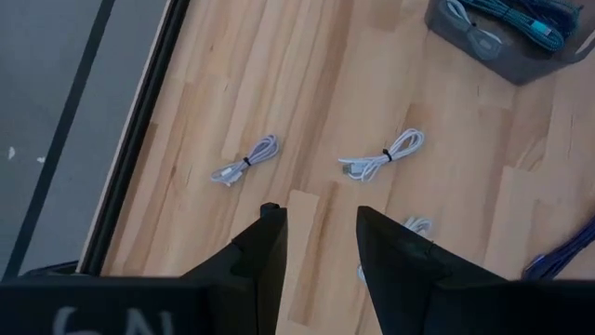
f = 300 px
Question: How far is point (70, 115) from me, looking through this camera, in millimeters? Tell me briefly.
Answer: Point (70, 115) lies at roughly 1571 millimeters from the camera.

Question: please estimate depth for point (383, 293)
In millimeters, please. Tell me briefly.
Answer: Along the camera's viewing axis, point (383, 293) is 83 millimeters out.

Question: Measured from the camera, is point (88, 170) farther than point (148, 233)? Reply YES or NO.
Answer: YES

